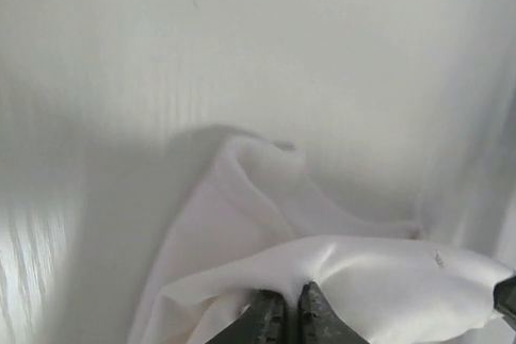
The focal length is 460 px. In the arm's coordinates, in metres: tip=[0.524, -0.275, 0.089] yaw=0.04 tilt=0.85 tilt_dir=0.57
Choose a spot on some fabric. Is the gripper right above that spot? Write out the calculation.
Fabric: at (376, 278)
Where the gripper would land: (181, 221)
Error right in the image ≈ 0.046 m
Error up in the image ≈ -0.018 m
Image right, in the arm's axes = (cos(yaw), sin(yaw)) = (cos(0.04), sin(0.04)) = (0.999, 0.040)
Image up, in the arm's axes = (-sin(yaw), cos(yaw)) = (-0.040, 0.999)
Move = error right * image right + error up * image up = 0.046 * (0.999, 0.040) + (-0.018) * (-0.040, 0.999) = (0.047, -0.016) m
New position = tip + move = (0.524, -0.275) + (0.047, -0.016) = (0.571, -0.291) m
Length of the move = sqrt(0.047^2 + (-0.016)^2) = 0.050 m
Lined up (within 0.02 m)? 0.050 >= 0.02, so no
